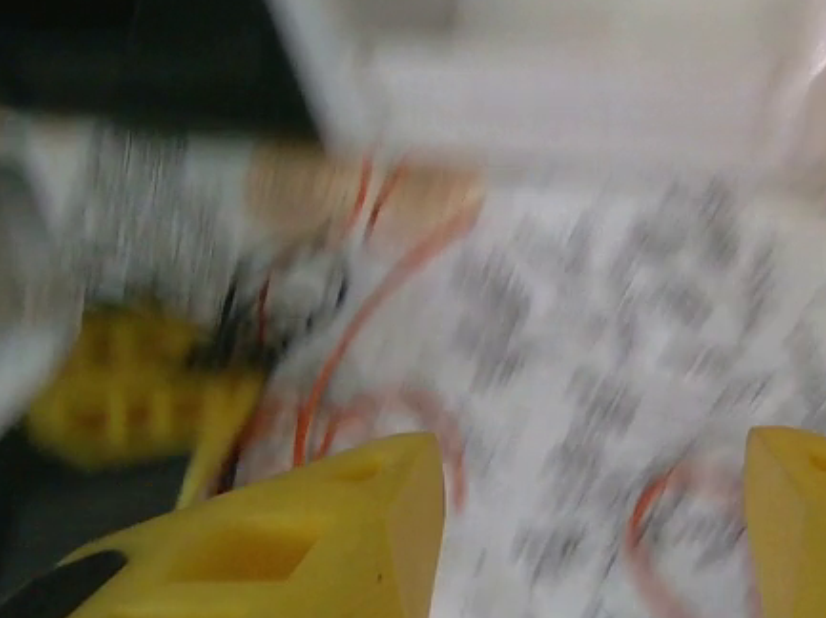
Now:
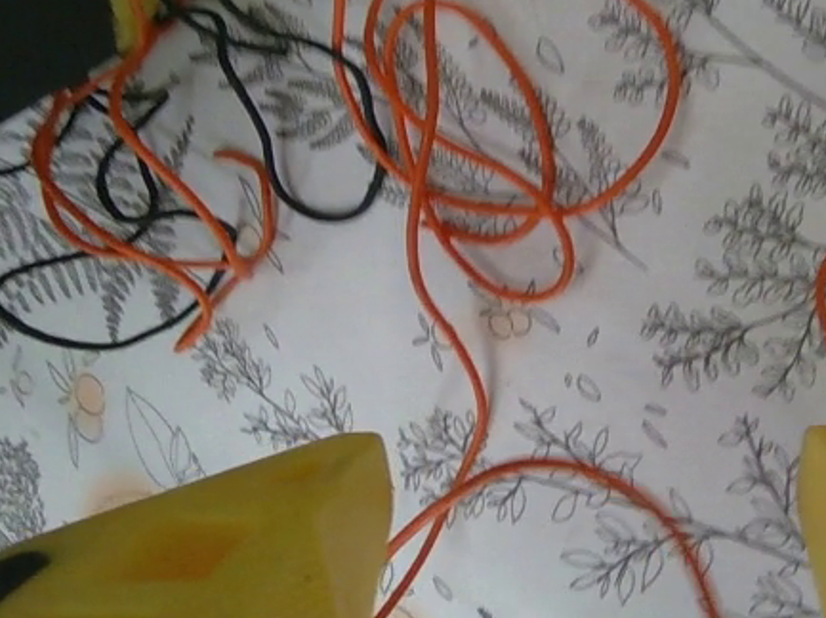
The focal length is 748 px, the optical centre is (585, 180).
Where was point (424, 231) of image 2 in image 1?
hidden
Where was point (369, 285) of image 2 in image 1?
hidden
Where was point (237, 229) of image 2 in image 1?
hidden
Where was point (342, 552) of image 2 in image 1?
on the gripper
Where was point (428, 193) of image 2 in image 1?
hidden
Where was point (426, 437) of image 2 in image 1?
out of view
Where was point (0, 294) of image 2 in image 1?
out of view
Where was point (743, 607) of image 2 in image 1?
out of view
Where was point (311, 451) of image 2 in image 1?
on the gripper
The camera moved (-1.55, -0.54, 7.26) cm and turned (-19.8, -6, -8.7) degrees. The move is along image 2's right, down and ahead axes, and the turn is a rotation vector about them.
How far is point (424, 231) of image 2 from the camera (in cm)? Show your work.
Match in image 1: hidden, so can't triangulate
Estimated depth ≈ 14.5 cm
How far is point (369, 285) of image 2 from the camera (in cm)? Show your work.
Match in image 1: hidden, so can't triangulate
Estimated depth ≈ 15.1 cm
